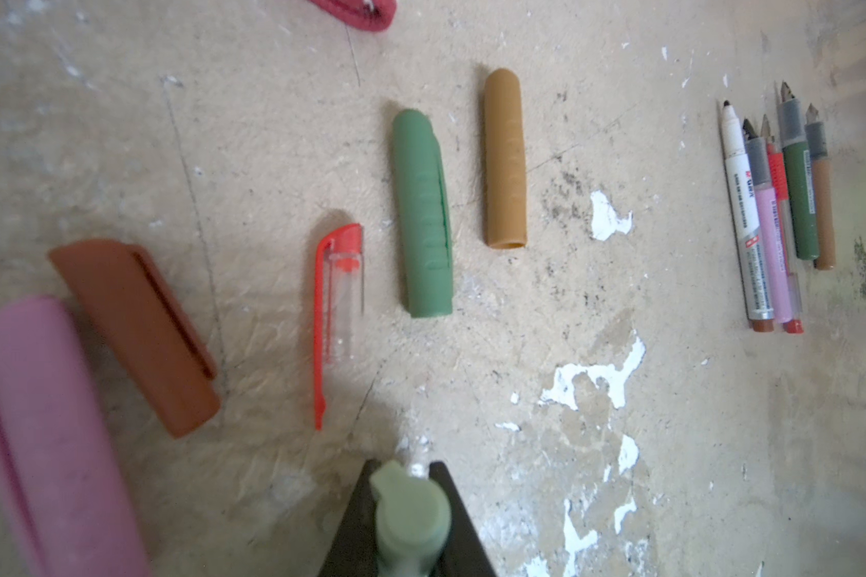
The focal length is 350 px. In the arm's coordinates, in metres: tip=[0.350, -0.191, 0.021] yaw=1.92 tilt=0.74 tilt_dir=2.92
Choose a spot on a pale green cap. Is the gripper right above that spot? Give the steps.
Pale green cap: pixel (411, 522)
Where the gripper would land: (394, 474)
Offset right in the picture ~ -0.012 m (measured in the arm's xy plane; from this camera angle, the point appears right of the landing spot)
Offset up in the picture ~ 0.004 m
Picture right, in the arm's axes = (cos(yaw), sin(yaw)) = (cos(1.92), sin(1.92)) = (-0.342, 0.940)
Picture up, in the arm's axes = (-sin(yaw), cos(yaw)) = (-0.940, -0.342)
Move = offset right * picture right + offset up * picture up = -0.012 * (-0.342, 0.940) + 0.004 * (-0.940, -0.342) = (0.000, -0.013) m
Goal = tip + move = (0.350, -0.191) + (0.000, -0.013) = (0.350, -0.204) m
Distance to move = sqrt(0.000**2 + (-0.013)**2) = 0.013 m
Lined up (within 0.02 m)? 0.013 < 0.02, so yes
